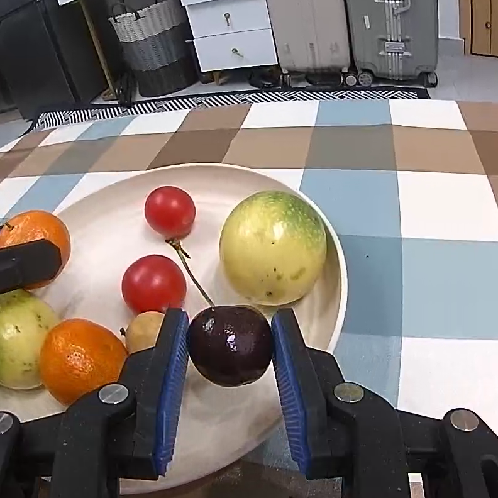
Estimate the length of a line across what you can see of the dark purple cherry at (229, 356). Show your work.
Actual span ≈ 2.7 cm
Edge pixels: (229, 305), (229, 387)
Apparent span = 387 - 305 = 82 px
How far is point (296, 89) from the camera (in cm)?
162.3
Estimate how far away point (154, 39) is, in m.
1.687
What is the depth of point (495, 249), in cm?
18.6
